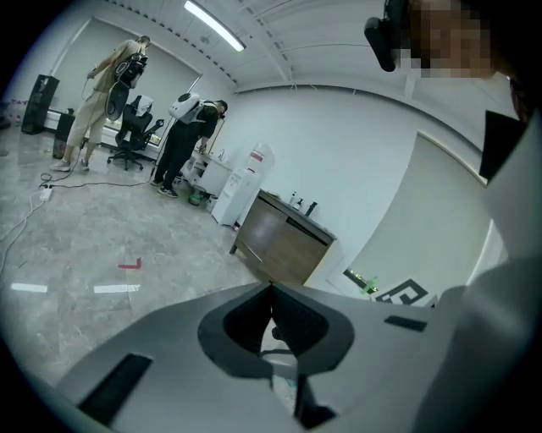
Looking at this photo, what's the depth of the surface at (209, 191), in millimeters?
2211 millimeters
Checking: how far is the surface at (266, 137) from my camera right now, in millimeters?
1994 millimeters
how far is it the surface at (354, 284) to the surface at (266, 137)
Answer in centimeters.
252.4 centimeters
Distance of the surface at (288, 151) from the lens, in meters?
1.724 meters
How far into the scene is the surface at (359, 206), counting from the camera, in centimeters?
118.2 centimeters
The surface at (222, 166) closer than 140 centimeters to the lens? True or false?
False
